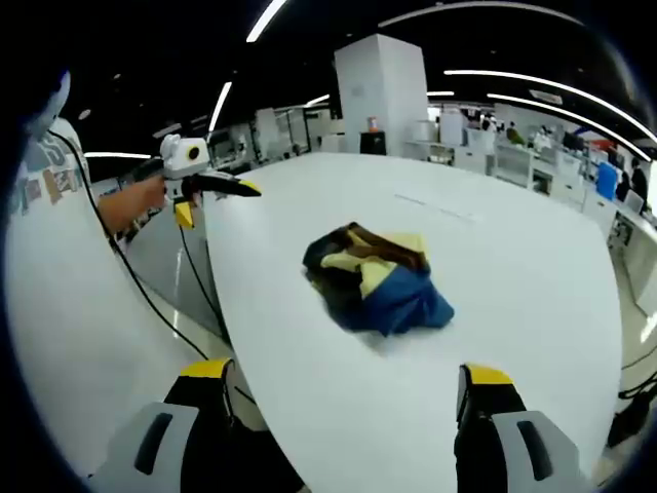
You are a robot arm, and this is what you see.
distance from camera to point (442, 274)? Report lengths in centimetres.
33.6
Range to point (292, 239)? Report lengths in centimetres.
49.0
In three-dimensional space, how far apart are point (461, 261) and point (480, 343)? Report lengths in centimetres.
18.5
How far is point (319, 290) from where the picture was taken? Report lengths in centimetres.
33.5
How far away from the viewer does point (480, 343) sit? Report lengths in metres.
0.216
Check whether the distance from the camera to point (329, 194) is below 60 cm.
No
